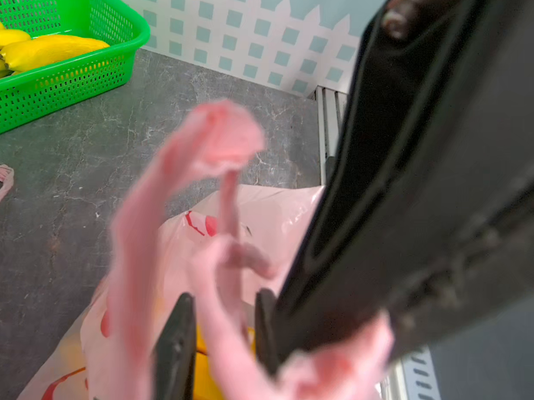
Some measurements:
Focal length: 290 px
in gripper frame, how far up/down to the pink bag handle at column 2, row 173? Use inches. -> down: 3.7 inches
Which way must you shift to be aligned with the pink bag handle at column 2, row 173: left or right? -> left
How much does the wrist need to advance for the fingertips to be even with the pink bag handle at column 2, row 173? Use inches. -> 10.5 inches
